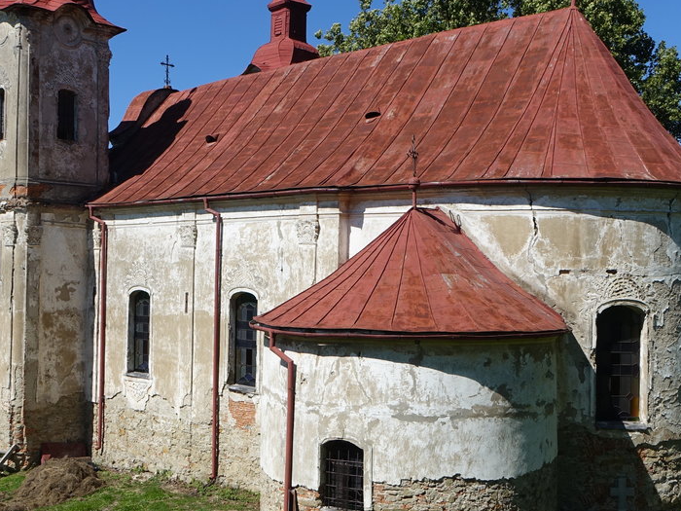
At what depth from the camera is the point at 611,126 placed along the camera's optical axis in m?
14.9

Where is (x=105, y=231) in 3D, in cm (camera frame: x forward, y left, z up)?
(2007, 572, 59)

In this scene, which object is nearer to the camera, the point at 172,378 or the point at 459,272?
the point at 459,272

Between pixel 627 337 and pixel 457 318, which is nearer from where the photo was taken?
pixel 457 318

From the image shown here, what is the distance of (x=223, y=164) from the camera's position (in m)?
19.1

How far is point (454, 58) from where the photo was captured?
59.4ft

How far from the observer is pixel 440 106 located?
1704cm

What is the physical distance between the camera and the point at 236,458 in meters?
17.2

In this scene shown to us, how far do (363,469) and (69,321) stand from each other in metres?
10.7

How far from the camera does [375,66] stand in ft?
63.9

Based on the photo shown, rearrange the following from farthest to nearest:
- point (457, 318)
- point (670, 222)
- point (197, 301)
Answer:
point (197, 301), point (670, 222), point (457, 318)

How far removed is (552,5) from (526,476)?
18.4 meters

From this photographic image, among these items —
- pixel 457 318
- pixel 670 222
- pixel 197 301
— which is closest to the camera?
pixel 457 318

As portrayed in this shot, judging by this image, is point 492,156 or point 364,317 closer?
point 364,317

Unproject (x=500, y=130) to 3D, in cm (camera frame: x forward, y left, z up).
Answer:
(1544, -297, 232)

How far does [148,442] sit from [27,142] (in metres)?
7.63

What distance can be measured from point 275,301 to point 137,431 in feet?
17.1

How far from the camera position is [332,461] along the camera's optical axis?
1249 cm

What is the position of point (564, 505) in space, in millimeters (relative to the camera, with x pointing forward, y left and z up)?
(14195, -3807, -4247)

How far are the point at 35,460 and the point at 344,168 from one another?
1029cm

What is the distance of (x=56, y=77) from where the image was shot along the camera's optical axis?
20109mm

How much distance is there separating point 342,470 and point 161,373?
7.54 metres

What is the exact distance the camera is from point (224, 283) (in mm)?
17640
